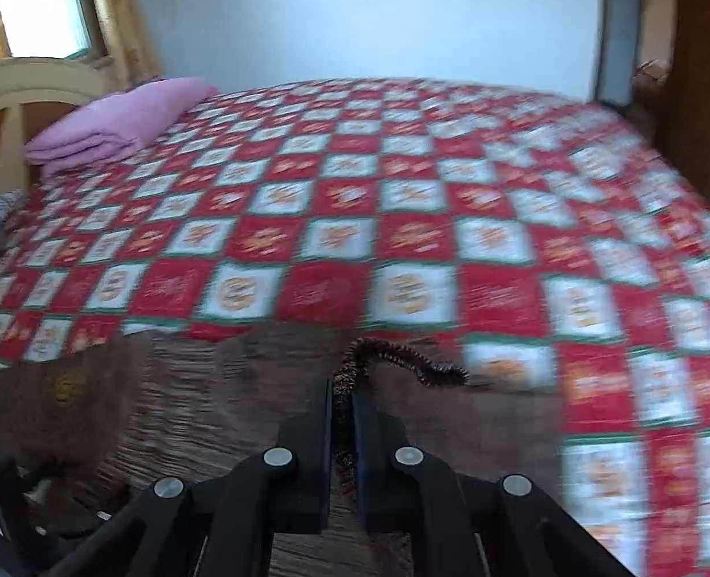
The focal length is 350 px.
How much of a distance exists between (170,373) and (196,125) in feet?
2.683

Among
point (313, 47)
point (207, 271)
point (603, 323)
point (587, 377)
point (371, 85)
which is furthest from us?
point (313, 47)

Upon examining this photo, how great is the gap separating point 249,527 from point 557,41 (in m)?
2.279

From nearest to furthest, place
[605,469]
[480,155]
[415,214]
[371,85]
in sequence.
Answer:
1. [605,469]
2. [415,214]
3. [480,155]
4. [371,85]

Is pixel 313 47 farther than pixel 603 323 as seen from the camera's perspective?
Yes

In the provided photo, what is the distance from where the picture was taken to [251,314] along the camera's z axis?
36.6cm

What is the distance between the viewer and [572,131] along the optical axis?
672mm

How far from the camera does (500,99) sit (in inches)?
33.36

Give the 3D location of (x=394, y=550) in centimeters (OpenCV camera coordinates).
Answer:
(3.0, 18.0, 19.3)

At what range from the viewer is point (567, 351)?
297mm

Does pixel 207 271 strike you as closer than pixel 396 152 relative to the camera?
Yes

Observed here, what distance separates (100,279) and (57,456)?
0.898 ft

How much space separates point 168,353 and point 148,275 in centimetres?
14.4

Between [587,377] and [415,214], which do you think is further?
[415,214]

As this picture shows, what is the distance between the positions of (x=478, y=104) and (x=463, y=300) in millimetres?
711

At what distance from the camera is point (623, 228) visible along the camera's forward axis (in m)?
0.425

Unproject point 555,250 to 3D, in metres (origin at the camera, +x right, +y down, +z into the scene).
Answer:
(0.253, -0.048, 0.391)

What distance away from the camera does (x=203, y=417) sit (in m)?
0.279

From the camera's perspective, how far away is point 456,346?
1.028 feet

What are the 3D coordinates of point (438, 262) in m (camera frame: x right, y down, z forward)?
(0.094, -0.029, 0.389)

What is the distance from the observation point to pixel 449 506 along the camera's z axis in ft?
0.200

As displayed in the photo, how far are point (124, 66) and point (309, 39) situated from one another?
3.190ft

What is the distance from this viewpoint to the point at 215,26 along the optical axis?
1.456m
